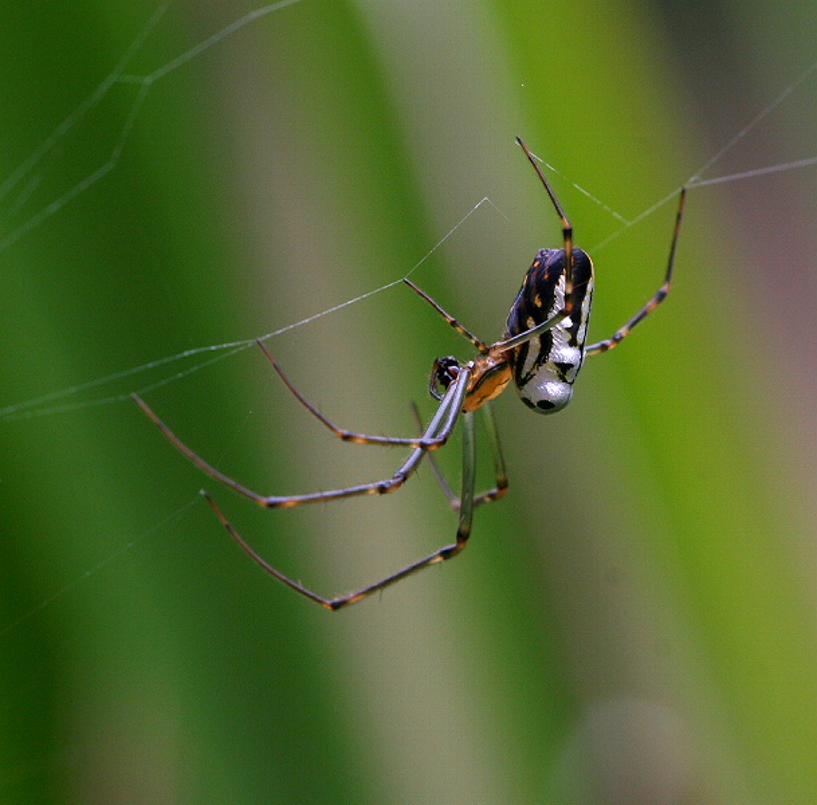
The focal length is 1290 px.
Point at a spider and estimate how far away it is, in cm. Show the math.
Position in the image: (467, 391)
Endpoints: (254, 560), (684, 197)
Apparent size = sqrt((684 - 254)^2 + (560 - 197)^2) = 563 px
True size ≈ 3.1 cm
Depth = focal length * true size / apparent size = 1290 * 3.1 / 563 = 7.1 cm
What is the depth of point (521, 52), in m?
0.071
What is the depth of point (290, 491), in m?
0.070
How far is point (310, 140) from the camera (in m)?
0.068
